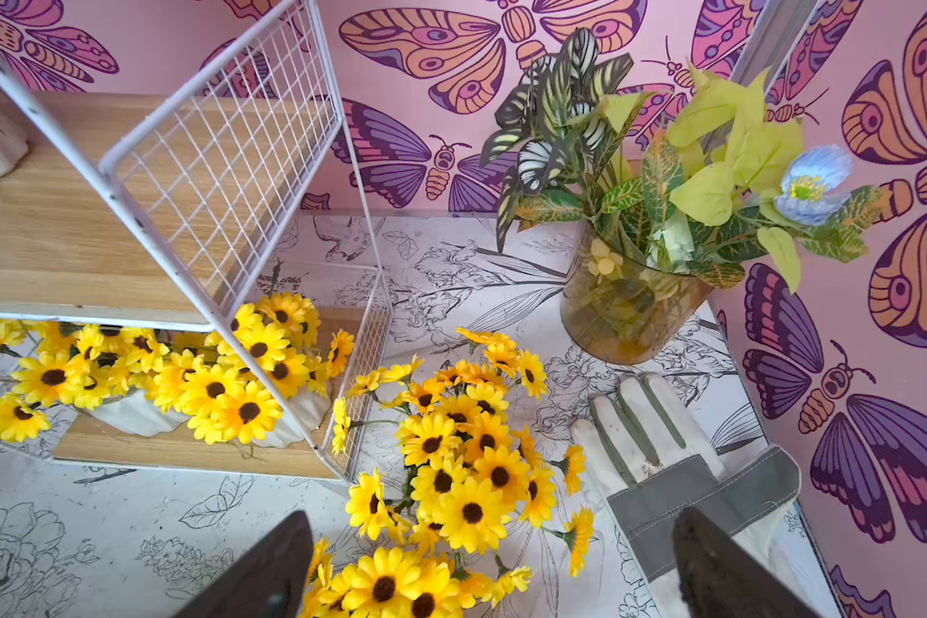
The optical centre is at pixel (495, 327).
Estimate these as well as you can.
Operator: Using the camera's axis convention (x right, y down, z forward), give the vector in m that goes from the gripper's fingertips to the grey-and-white work glove.
Robot: (0.169, 0.092, 0.284)
Operator: In m, what are the coordinates of the amber vase in a camera-aligned frame (x right, y down, z forward) whose origin is the gripper's fingertip point?
Robot: (0.138, -0.062, 0.294)
